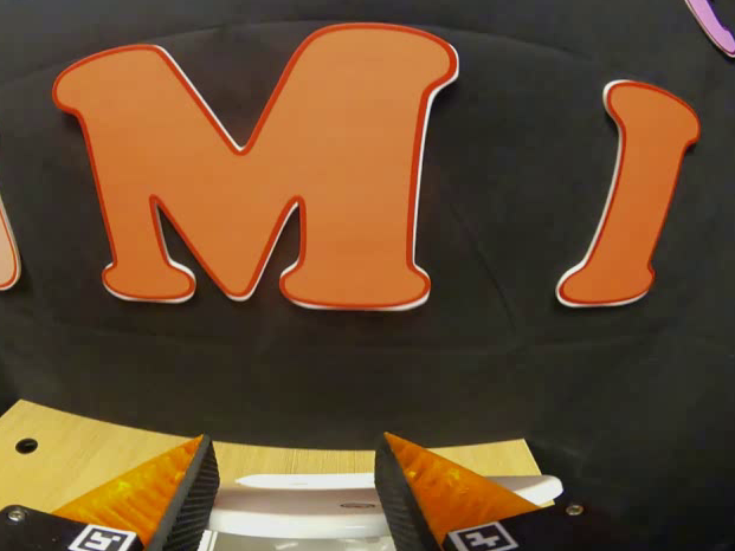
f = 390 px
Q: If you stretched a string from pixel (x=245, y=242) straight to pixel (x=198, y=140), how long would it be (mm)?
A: 114 mm
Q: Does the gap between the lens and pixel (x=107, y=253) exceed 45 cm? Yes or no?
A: no
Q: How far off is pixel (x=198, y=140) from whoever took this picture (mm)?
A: 271 mm
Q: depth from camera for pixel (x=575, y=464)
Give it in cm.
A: 58.0 cm
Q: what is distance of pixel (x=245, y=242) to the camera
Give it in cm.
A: 32.9 cm
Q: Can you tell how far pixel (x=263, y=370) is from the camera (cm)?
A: 43.5 cm
